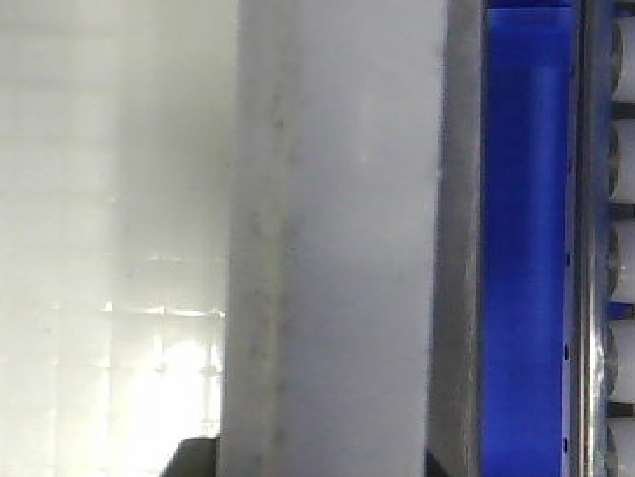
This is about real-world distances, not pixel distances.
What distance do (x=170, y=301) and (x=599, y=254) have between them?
0.500 ft

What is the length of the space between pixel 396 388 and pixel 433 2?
0.034 meters

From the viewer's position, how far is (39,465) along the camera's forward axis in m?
0.289

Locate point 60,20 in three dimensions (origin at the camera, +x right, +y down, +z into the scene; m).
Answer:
(-0.087, -0.073, 0.294)

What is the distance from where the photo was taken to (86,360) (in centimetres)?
29.0

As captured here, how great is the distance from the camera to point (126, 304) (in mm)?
297

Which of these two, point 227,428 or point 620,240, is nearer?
point 227,428

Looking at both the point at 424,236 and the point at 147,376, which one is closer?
the point at 424,236

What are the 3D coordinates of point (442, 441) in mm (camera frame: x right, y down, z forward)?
(37, 60, 256)

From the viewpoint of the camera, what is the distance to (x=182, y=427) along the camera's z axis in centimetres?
30.1

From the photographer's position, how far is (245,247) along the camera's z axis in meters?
0.085

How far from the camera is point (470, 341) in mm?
256

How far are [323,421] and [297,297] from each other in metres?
0.011

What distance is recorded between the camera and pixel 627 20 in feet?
1.014

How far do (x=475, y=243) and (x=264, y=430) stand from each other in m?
0.186

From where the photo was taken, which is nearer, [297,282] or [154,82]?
[297,282]

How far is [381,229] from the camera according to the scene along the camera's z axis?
3.03 inches

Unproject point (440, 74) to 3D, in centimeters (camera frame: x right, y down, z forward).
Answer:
(1.1, -1.4, 7.7)

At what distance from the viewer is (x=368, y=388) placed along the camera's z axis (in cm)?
7.7

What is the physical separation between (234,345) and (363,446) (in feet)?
0.057

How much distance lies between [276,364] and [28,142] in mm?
237
